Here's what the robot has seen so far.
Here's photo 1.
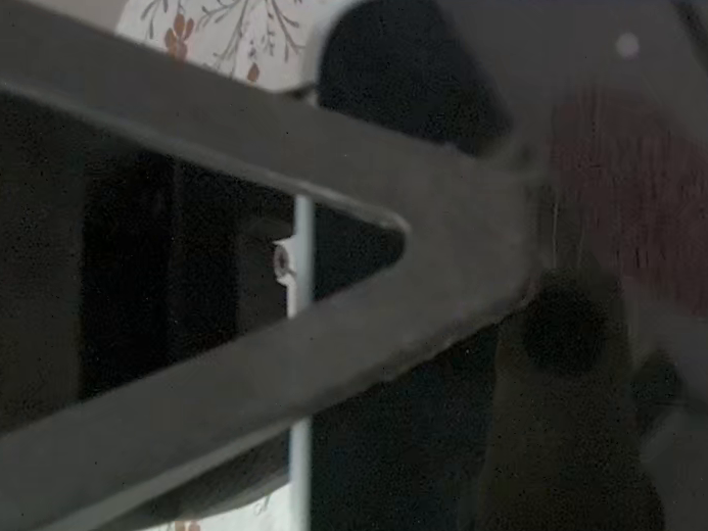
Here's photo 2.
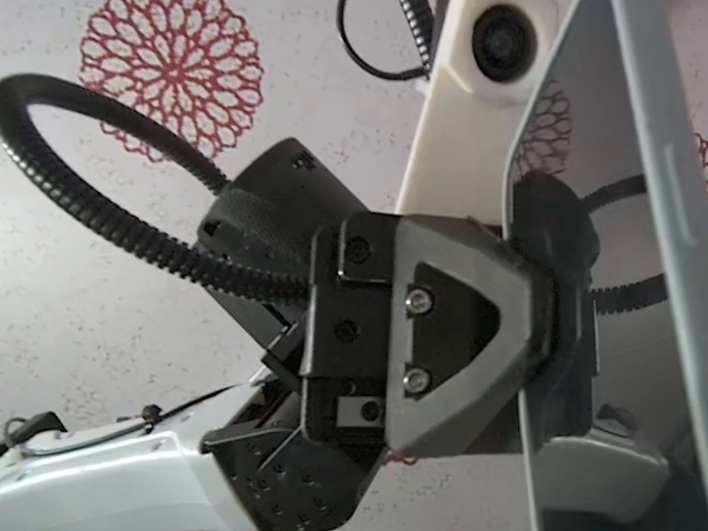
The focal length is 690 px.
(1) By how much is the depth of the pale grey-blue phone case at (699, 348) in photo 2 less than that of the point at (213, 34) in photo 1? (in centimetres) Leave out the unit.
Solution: 18.3
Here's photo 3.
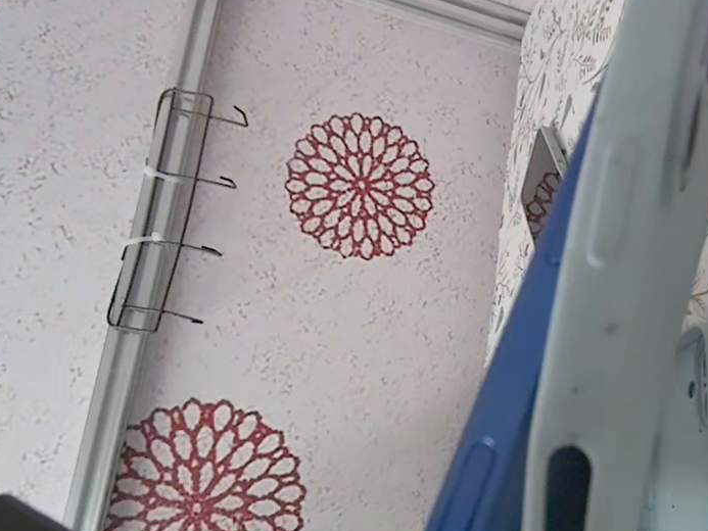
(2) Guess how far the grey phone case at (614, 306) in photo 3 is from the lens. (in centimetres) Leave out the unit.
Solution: 7.8
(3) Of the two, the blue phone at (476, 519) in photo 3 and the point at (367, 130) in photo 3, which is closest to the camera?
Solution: blue phone at (476, 519) in photo 3
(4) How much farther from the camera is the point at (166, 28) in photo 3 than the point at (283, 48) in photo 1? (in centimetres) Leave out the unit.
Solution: 65.5
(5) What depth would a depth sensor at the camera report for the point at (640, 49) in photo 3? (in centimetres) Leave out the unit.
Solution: 9.2
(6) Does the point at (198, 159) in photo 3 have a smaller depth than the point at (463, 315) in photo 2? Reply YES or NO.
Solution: NO.
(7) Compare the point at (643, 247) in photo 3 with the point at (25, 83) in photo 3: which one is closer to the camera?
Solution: point at (643, 247) in photo 3
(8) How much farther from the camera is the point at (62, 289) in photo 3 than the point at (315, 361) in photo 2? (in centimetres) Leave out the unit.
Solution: 60.8
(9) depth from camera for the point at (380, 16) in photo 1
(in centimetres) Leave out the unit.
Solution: 9.8
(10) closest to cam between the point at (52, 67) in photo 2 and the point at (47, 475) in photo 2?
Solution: point at (47, 475) in photo 2
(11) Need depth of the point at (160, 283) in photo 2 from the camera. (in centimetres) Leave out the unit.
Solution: 80.3
